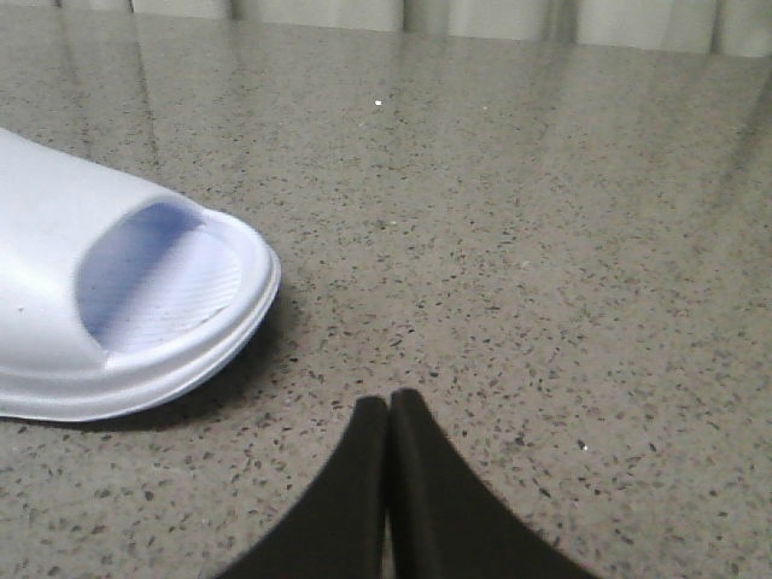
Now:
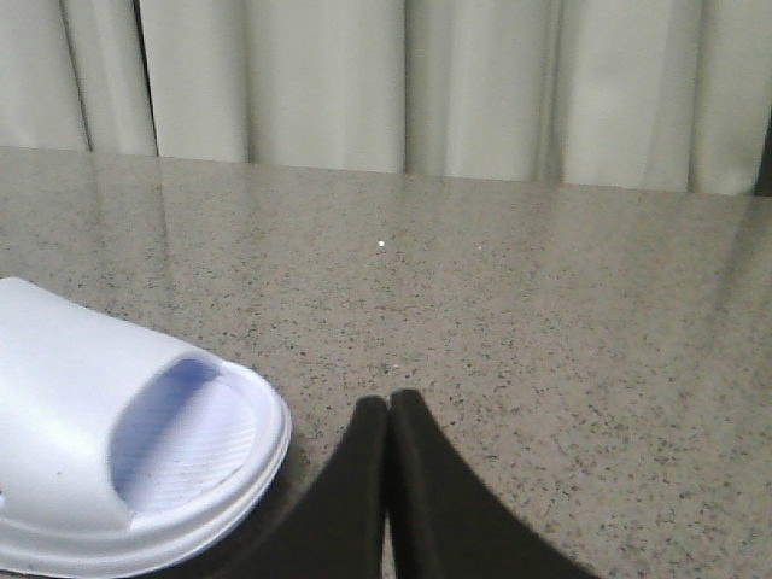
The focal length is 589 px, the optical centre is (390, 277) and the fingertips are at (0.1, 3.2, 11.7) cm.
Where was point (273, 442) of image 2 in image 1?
[260, 285]
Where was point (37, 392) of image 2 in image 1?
out of view
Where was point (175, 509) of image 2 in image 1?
[154, 349]
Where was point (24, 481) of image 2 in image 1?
out of view
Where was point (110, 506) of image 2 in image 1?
[81, 345]
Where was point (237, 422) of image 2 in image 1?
[221, 269]
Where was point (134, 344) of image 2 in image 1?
[102, 184]
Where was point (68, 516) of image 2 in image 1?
[35, 356]
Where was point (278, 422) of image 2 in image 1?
[265, 267]
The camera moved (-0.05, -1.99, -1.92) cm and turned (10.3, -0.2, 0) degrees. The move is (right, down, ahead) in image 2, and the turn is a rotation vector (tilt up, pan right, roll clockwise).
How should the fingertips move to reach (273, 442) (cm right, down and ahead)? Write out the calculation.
Same point in image 1: (260, 285)
Lens distortion: small
Corrected for the turn = (260, 285) rotated by (-10.3, 0.2, 0) degrees = (260, 392)
Disparity in y = 392 - 442 = -50 px
Pixels from centre = 392 - 277 = 115 px
Depth = (focal length * move down - pixels from centre * move ahead) / disparity = (589 * (-1.99) - 115 * (-1.92)) / (-50) = (-1172.11 - (-220.8)) / (-50) = -951.31 / (-50) = 19.0 cm
Right of the camera = (x - centre x) * depth / focal length = (273 - 390) * 19.0 / 589 = -3.8 cm
Down from the camera = (y - centre y) * depth / focal length = (442 - 277) * 19.0 / 589 = 5.3 cm
Offset = (right, down, depth) - fingertips = (-3.8, 5.3, 19.0) - (0.1, 3.2, 11.7) = (-3.9, 2.1, 7.3) cm
Is that point where the fingertips would close? no
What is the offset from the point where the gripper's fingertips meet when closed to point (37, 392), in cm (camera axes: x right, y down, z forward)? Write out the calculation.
Same point in image 1: out of view, so can't triangulate
Depth ≈ 18.5 cm
Right of the camera ≈ -10.9 cm
Down from the camera ≈ 3.6 cm
Offset = (right, down, depth) - fingertips = (-10.9, 3.6, 18.5) - (0.1, 3.2, 11.7) = (-11.0, 0.4, 6.8) cm
Is that point where the fingertips would close? no
